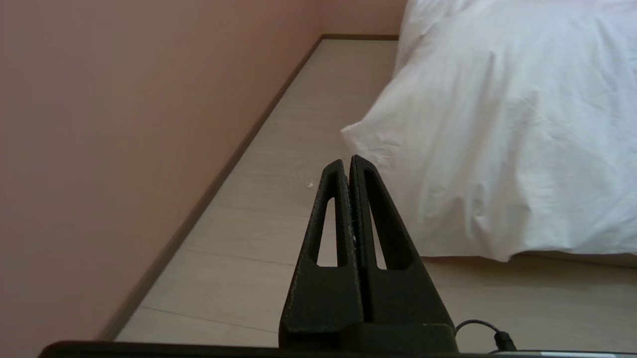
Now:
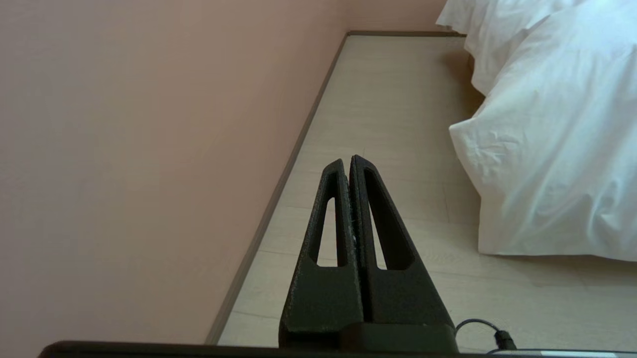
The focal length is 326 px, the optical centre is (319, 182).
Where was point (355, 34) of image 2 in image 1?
[329, 38]
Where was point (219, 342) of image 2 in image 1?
[119, 337]
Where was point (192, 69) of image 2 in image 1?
[68, 75]
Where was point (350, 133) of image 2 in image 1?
[297, 135]
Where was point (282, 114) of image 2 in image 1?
[214, 116]
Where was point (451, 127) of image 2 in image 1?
[342, 130]
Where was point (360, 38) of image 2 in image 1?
[332, 42]
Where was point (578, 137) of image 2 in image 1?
[448, 140]
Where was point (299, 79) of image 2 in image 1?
[241, 83]
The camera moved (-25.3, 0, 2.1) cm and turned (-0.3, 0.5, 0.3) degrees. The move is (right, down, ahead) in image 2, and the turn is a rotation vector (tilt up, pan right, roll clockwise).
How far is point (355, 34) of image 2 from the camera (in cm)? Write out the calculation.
Match in image 1: (329, 38)
Lens distortion: small
Corrected for the turn = (329, 38) rotated by (0.3, -0.5, -0.3) degrees = (325, 36)
Parallax in x = 325 - 355 = -30 px
Pixels from centre = 325 - 319 = 6 px
Depth = (focal length · move right - pixels from centre · move ahead) / parallax = (326 · (-25.3) - 6 · 2.1) / (-30) = (-8247.8 - 12.6) / (-30) = -8260.4 / (-30) = 275.3 cm
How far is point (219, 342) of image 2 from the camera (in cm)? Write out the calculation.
Match in image 1: (119, 337)
Lens distortion: small
Corrected for the turn = (119, 337) rotated by (0.3, -0.5, -0.3) degrees = (116, 337)
Parallax in x = 116 - 219 = -103 px
Pixels from centre = 116 - 319 = -203 px
Depth = (focal length · move right - pixels from centre · move ahead) / parallax = (326 · (-25.3) - (-203) · 2.1) / (-103) = (-8247.8 - (-426.3)) / (-103) = -7821.5 / (-103) = 75.9 cm
